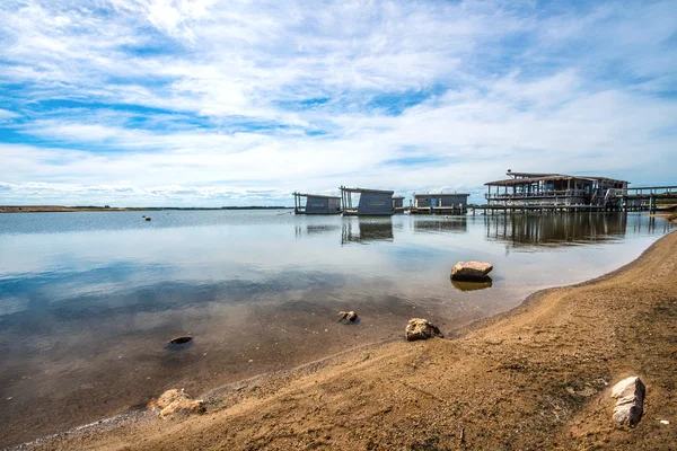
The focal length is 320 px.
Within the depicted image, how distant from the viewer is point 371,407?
4.52m

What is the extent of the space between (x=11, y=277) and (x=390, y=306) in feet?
65.5

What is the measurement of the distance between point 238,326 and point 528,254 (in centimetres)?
1922

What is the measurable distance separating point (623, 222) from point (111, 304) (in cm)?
5841

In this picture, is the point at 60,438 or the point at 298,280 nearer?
the point at 60,438

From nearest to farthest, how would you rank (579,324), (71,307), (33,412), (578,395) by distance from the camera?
(578,395), (33,412), (579,324), (71,307)

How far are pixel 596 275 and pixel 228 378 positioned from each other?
15.9 metres

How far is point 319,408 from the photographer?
4652 mm

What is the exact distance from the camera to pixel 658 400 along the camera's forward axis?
405cm

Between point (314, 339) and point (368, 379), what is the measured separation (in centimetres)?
315

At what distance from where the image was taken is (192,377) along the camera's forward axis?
22.0ft

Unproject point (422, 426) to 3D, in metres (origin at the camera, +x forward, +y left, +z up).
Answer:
(3.99, -1.06, -2.54)

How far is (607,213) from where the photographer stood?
6700 cm

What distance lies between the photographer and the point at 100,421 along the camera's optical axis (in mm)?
5371

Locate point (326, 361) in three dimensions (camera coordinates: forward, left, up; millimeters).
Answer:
(7070, 265, -3039)

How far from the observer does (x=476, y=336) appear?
7.81m

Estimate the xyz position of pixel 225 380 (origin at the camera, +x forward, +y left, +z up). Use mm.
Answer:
(6520, 2337, -3198)

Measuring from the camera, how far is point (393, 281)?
14.2 meters

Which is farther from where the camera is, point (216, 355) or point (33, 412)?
point (216, 355)

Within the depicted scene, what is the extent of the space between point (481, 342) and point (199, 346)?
684 centimetres

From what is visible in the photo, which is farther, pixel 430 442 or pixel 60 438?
pixel 60 438

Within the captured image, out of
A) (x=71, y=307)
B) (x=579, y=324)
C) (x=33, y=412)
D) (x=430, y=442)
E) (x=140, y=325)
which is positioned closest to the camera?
(x=430, y=442)

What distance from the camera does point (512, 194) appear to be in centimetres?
7656
